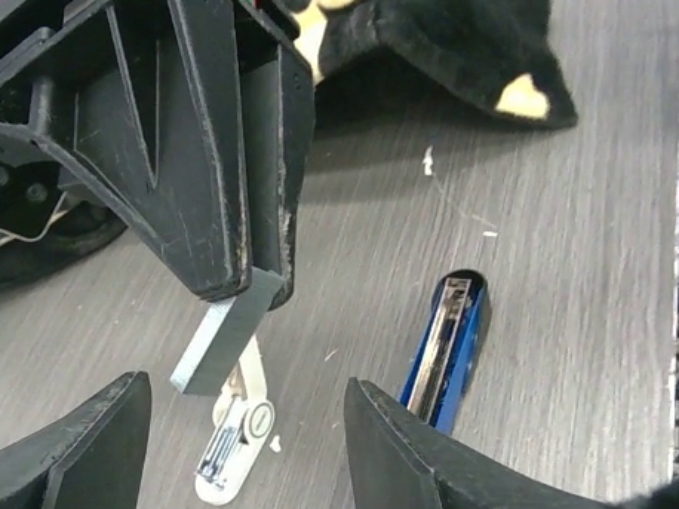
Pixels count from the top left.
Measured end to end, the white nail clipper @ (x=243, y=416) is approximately 8 centimetres.
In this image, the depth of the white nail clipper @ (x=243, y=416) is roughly 34 centimetres.
